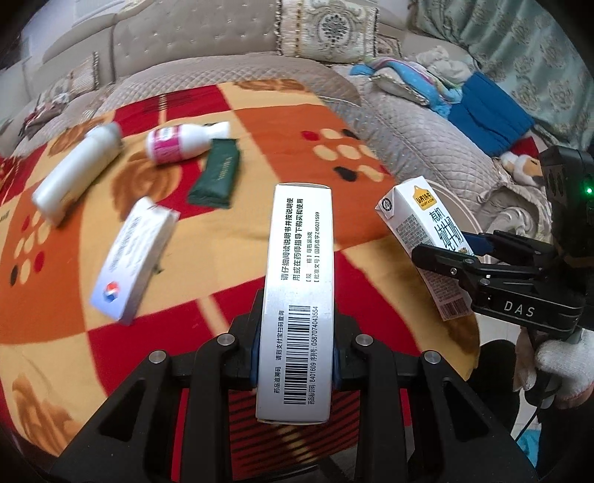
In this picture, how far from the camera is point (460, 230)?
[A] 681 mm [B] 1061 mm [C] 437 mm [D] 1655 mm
C
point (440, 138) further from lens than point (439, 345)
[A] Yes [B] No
A
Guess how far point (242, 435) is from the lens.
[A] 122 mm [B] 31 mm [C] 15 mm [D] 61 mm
A
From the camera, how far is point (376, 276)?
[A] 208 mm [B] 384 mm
A
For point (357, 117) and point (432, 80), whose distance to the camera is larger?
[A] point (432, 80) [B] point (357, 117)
B
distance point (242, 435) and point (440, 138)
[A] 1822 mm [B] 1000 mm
B
